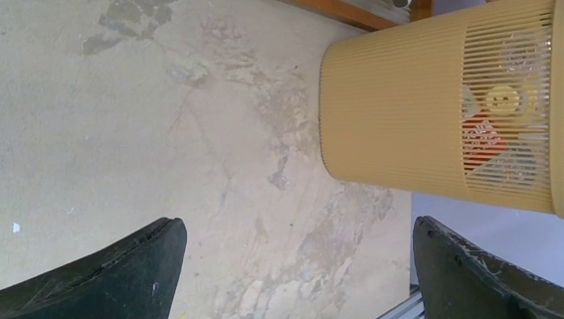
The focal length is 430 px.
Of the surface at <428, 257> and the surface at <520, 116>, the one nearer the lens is the surface at <428, 257>.
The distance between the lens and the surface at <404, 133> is 47 cm.
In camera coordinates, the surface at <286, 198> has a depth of 53 cm.
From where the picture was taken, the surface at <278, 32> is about 51 cm away.
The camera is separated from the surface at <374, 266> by 69 cm.
